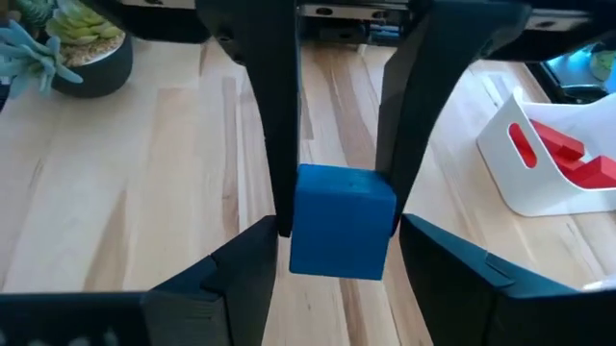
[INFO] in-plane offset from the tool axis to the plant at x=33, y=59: 237 mm left; 55 mm up.
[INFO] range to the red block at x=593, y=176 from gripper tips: 391 mm.
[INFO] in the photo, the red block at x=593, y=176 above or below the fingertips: Above.
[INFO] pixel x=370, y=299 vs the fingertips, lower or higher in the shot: Lower.
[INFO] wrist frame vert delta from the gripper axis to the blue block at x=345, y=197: 16 mm up.
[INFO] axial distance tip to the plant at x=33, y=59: 171 mm.
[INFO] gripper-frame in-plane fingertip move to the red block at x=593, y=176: 308 mm right; 69 mm down.
